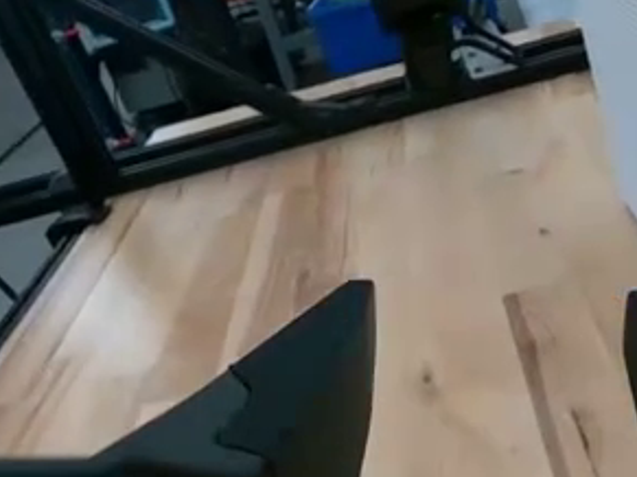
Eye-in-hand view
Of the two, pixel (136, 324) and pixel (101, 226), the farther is pixel (101, 226).
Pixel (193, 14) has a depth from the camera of 2677 millimeters.
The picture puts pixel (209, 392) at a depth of 74 millimeters.
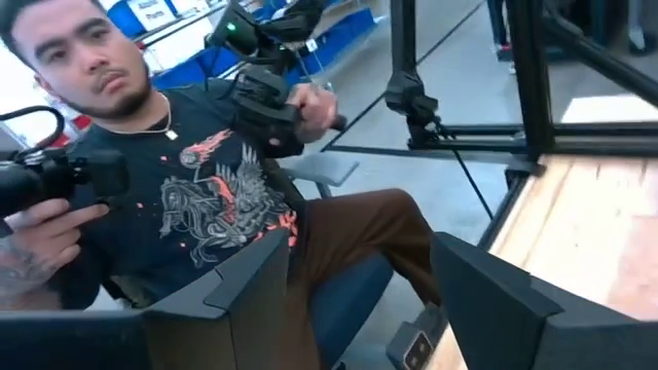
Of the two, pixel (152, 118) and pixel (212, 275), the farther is pixel (152, 118).
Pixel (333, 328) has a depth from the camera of 779 millimeters.
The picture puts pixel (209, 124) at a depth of 673 millimeters.
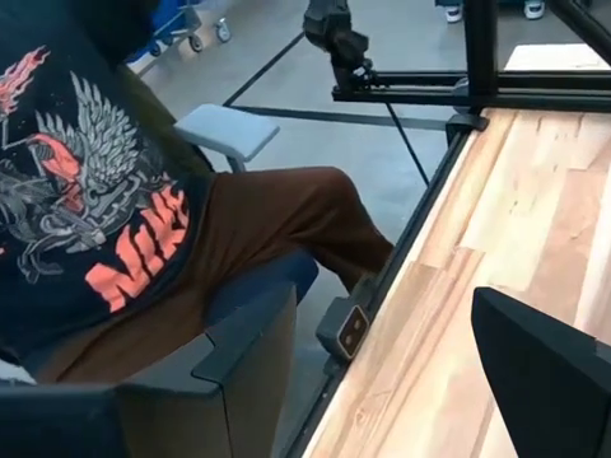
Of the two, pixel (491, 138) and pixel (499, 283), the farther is pixel (491, 138).
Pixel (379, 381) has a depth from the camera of 396 millimeters.
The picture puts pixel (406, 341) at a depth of 414 millimeters.
